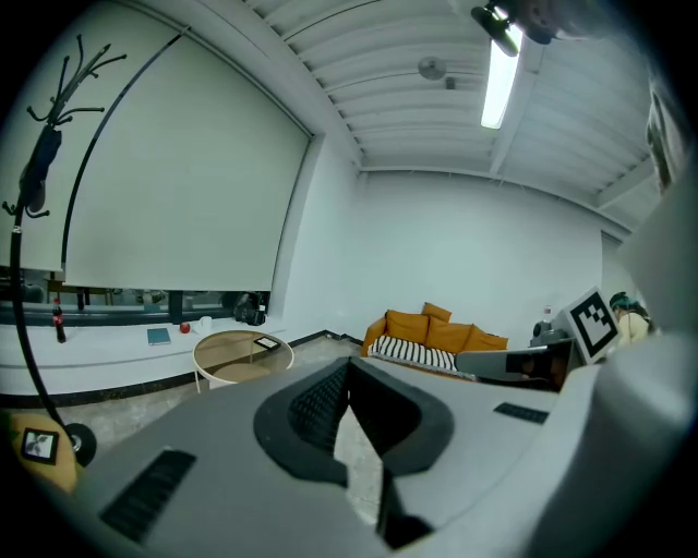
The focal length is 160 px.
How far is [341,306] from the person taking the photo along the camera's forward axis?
2.474 m

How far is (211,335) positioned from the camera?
0.872 meters

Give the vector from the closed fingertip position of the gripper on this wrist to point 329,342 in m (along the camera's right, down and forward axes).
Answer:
(-0.286, 0.867, 2.162)

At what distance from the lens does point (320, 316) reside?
7.447 ft

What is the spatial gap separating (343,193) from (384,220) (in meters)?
0.704

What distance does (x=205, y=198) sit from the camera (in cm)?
89.4

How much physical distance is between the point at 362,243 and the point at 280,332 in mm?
1621

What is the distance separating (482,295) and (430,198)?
4.856 ft

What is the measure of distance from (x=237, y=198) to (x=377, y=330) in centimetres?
186.3

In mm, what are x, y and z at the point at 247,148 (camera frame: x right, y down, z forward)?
(-857, -1095, 1036)

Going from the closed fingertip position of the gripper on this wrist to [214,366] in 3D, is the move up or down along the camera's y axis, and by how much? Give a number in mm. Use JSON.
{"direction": "down", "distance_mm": 434}

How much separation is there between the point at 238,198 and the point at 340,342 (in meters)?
2.176

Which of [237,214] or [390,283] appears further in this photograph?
[390,283]

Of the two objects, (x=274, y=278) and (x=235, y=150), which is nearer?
(x=235, y=150)

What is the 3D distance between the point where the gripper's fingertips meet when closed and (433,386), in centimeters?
5.6

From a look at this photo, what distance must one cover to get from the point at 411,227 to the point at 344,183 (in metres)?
1.116

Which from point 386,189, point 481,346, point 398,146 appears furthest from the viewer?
point 386,189

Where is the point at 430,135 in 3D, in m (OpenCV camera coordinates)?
(0.982, -1.744, 1.505)

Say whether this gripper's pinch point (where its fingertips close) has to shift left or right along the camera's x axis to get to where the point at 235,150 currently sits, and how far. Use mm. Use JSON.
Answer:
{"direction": "left", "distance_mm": 917}

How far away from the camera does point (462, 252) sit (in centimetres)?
187.5

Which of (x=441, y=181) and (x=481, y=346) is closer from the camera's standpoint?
(x=481, y=346)

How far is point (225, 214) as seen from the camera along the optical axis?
1063 mm

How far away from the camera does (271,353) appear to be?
0.955m

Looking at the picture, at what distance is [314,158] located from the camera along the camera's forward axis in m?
1.573

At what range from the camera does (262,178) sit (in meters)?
1.261

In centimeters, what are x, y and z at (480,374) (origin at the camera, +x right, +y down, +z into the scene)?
(13.6, 9.9, 13.0)

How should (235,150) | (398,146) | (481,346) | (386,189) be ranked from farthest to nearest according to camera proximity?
(386,189) > (398,146) > (481,346) > (235,150)
